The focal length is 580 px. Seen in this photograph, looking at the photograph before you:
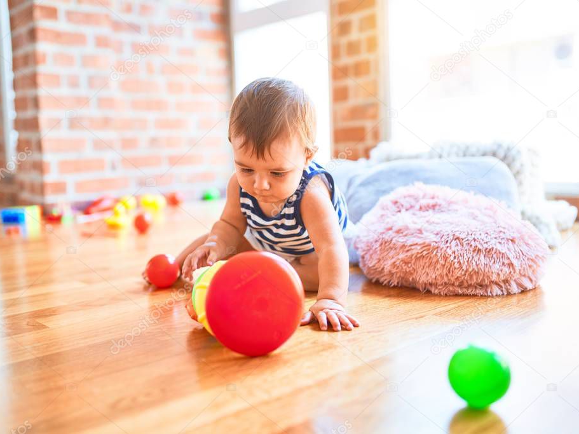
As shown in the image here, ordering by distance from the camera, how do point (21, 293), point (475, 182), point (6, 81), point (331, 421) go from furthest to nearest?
1. point (6, 81)
2. point (475, 182)
3. point (21, 293)
4. point (331, 421)

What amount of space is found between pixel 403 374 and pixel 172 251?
111 centimetres

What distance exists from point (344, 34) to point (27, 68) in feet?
4.90

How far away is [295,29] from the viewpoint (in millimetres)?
2935

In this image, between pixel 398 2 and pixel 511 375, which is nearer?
pixel 511 375

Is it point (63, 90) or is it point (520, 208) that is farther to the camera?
point (63, 90)

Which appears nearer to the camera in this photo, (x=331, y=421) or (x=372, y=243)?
(x=331, y=421)

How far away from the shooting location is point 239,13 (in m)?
3.25

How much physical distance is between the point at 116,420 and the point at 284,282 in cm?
28

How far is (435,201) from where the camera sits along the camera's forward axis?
1.43 m

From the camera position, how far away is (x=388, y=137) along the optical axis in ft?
8.28

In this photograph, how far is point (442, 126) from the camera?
2.41 meters

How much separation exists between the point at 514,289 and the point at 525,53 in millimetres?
1314

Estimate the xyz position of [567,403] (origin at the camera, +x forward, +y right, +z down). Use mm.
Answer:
(681, 325, 218)

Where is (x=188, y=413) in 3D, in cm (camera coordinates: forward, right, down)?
(67, -12, 23)

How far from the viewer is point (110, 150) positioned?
287 centimetres

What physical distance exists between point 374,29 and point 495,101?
61 centimetres

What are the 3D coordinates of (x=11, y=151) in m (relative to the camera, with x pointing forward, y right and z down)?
(3.17, -1.55, -0.36)

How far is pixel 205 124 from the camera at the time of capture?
3299 millimetres

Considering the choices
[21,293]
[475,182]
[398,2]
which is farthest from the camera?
[398,2]

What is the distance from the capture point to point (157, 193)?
121 inches

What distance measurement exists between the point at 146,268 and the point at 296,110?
21.5 inches

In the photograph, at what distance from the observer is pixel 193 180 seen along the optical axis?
10.6ft
